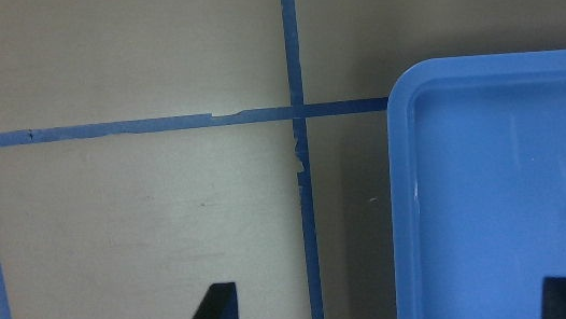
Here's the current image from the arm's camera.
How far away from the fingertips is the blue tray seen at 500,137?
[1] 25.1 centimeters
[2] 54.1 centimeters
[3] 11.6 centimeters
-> [1]
